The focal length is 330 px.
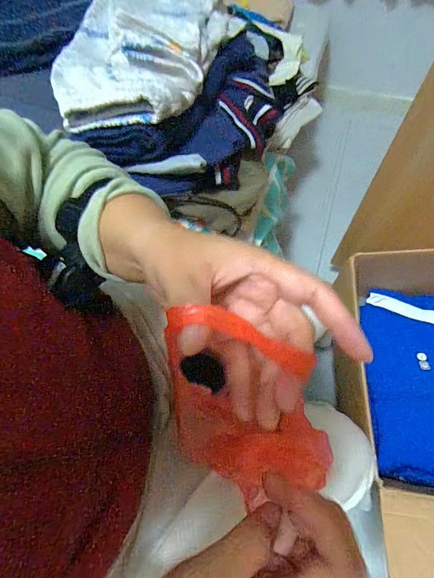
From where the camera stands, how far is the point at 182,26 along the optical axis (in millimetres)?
452

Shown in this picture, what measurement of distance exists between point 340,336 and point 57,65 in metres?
0.45

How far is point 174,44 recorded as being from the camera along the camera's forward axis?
1.324 ft

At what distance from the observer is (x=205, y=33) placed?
468mm

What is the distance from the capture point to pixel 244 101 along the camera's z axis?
1.620 feet

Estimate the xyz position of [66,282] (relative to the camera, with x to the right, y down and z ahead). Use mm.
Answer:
(-147, -8, 339)

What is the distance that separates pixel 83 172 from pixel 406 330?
739 millimetres

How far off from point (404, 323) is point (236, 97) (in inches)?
23.89

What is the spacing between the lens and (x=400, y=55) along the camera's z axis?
1050 millimetres

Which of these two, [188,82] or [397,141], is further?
[397,141]

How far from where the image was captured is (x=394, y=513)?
0.46 meters

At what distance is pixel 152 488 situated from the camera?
0.37m

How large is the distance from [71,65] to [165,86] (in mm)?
119

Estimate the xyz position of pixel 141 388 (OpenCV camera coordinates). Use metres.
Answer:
(-0.086, 0.114, 0.396)

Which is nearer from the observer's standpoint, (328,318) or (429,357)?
(328,318)

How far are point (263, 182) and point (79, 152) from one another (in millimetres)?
334

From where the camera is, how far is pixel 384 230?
721 mm

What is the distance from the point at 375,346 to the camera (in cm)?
73.5

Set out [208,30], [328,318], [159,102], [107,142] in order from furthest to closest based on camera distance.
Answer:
[208,30] → [107,142] → [159,102] → [328,318]

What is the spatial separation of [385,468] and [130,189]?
65.2 centimetres

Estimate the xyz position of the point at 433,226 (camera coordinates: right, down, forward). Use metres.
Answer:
(0.458, -0.133, 0.665)

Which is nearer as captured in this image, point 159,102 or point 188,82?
point 159,102

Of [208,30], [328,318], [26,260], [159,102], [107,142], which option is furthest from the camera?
[208,30]
